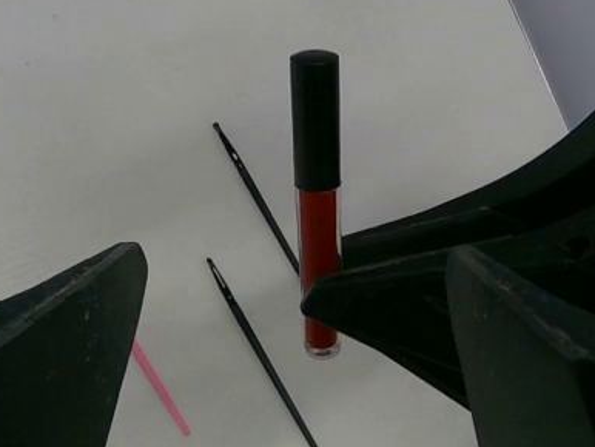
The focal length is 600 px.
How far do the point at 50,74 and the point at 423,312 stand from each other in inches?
12.05

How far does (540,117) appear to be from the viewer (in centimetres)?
62.6

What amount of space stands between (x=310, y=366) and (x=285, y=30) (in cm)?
26.3

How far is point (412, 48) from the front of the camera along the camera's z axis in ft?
1.81

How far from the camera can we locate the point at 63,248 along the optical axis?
367 millimetres

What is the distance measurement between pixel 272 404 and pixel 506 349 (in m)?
0.33

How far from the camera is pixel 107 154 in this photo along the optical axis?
39.0 cm

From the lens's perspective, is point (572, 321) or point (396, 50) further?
point (396, 50)

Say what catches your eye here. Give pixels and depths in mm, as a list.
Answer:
- tube [316,210]: 173 mm

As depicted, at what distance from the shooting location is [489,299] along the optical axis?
0.11m

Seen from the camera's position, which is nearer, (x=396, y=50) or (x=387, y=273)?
(x=387, y=273)

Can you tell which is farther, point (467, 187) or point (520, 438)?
point (467, 187)

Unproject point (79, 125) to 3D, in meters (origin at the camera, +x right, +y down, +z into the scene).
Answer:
(-0.139, -0.063, 0.385)

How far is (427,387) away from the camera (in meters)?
0.48

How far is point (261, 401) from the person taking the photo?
410 mm

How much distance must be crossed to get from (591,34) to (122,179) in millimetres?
542

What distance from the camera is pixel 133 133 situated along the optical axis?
40.1 centimetres

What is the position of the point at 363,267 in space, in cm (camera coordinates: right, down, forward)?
(2.0, 1.3, 18.2)
